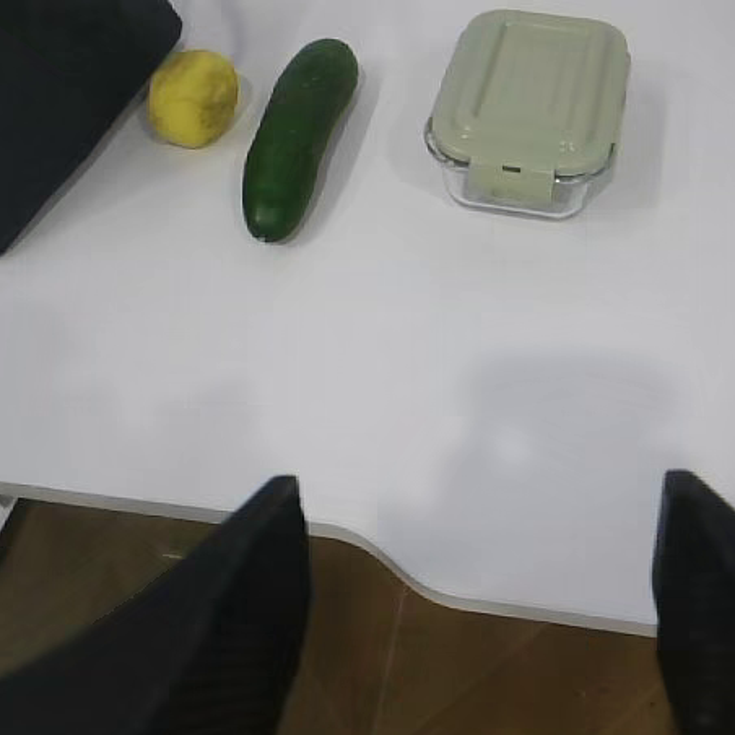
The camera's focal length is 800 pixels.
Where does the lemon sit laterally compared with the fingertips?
0.161 m to the left

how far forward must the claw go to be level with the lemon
0.409 m

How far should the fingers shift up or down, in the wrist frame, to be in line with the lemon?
0.022 m up

